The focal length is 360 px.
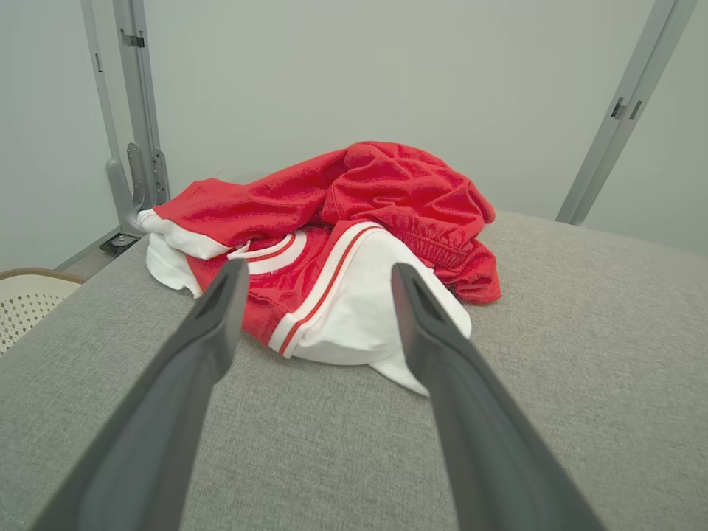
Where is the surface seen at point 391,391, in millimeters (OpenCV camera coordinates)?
(23, 79, 232)

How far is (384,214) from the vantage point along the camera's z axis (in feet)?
0.89

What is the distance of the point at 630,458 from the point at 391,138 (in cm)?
62.6

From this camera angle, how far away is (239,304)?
0.09 meters

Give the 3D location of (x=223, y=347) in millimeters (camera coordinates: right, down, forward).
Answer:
(-30, 19, 80)

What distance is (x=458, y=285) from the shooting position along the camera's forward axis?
293 millimetres

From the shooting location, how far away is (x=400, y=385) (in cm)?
23.6

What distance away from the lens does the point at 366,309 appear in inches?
8.85

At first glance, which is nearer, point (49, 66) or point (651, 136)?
point (49, 66)

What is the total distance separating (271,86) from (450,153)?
38.1cm

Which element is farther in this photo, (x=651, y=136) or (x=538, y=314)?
(x=651, y=136)

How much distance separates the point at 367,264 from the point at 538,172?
2.065ft

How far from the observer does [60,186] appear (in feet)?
2.00

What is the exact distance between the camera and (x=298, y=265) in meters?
0.27

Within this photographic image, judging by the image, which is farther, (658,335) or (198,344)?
(658,335)

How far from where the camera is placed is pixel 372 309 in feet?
0.73

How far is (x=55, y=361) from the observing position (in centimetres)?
21.5

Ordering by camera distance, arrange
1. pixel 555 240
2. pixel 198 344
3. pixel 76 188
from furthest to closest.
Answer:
pixel 76 188 > pixel 555 240 > pixel 198 344

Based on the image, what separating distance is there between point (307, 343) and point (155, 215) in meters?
0.20

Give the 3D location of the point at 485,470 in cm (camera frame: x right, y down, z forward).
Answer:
(2.1, 3.3, 6.0)

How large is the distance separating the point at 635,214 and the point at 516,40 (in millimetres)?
428

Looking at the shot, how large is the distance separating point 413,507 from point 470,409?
0.505ft

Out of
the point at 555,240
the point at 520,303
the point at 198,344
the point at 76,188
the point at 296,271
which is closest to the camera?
the point at 198,344
